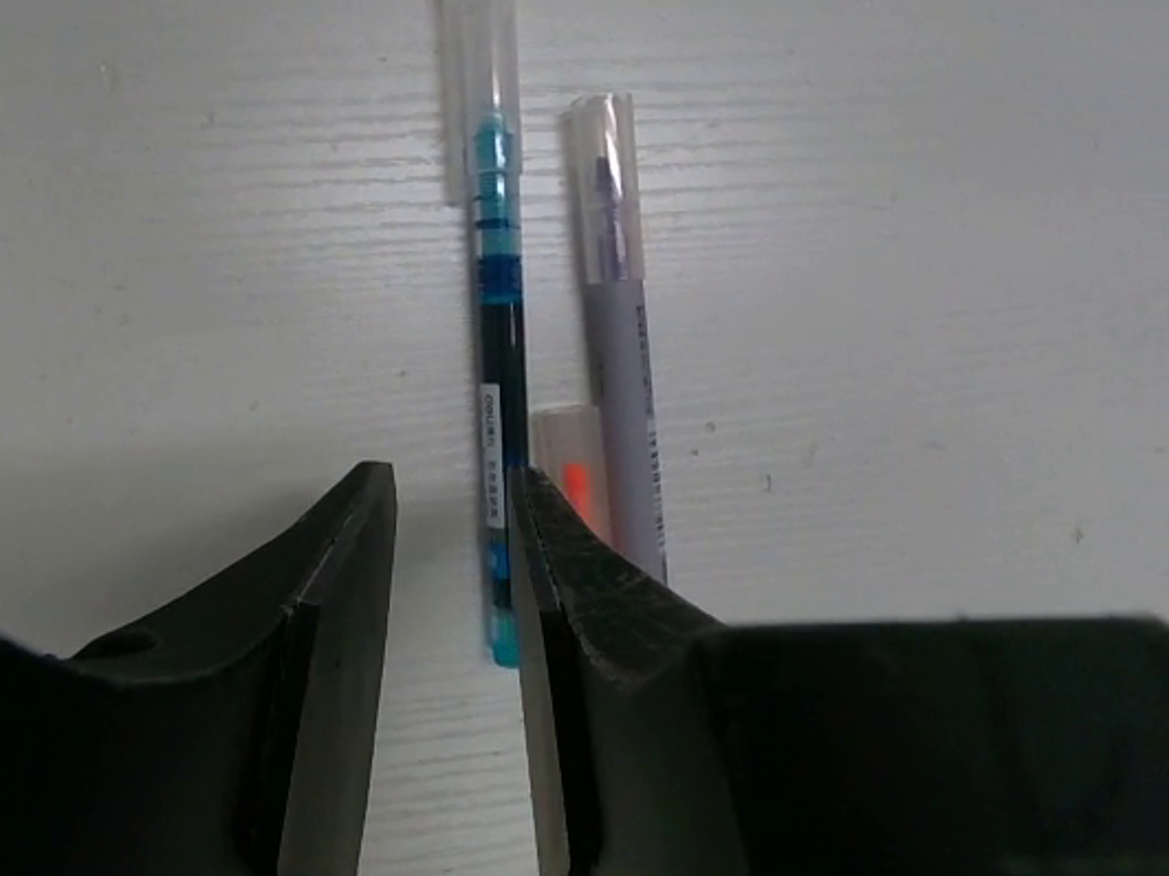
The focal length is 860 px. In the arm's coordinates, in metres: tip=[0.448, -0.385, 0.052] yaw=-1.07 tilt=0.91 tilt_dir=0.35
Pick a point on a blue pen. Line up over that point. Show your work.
Blue pen: pixel (492, 379)
Going straight down, the gripper lands at: (424, 467)
Error right in the picture ≈ 0.013 m
Error up in the picture ≈ 0.018 m
Picture right, in the arm's axes = (cos(yaw), sin(yaw)) = (cos(-1.07), sin(-1.07)) = (0.480, -0.877)
Picture up, in the arm's axes = (-sin(yaw), cos(yaw)) = (0.877, 0.480)
Move = error right · picture right + error up · picture up = 0.013 · (0.480, -0.877) + 0.018 · (0.877, 0.480) = (0.022, -0.003) m
New position = tip + move = (0.448, -0.385) + (0.022, -0.003) = (0.470, -0.388) m
Length of the move = √(0.022² + (-0.003)²) = 0.022 m
Lined up before moving (within 0.02 m)? 0.022 ≥ 0.02, so no
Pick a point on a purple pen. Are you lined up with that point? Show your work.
Purple pen: pixel (619, 344)
Going straight down, the gripper lands at: (424, 467)
Error right in the picture ≈ 0.040 m
Error up in the picture ≈ 0.025 m
Picture right, in the arm's axes = (cos(yaw), sin(yaw)) = (cos(-1.07), sin(-1.07)) = (0.480, -0.877)
Picture up, in the arm's axes = (-sin(yaw), cos(yaw)) = (0.877, 0.480)
Move = error right · picture right + error up · picture up = 0.040 · (0.480, -0.877) + 0.025 · (0.877, 0.480) = (0.041, -0.023) m
New position = tip + move = (0.448, -0.385) + (0.041, -0.023) = (0.489, -0.408) m
Length of the move = √(0.041² + (-0.023)²) = 0.047 m
Lined up (within 0.02 m)? 0.047 ≥ 0.02, so no
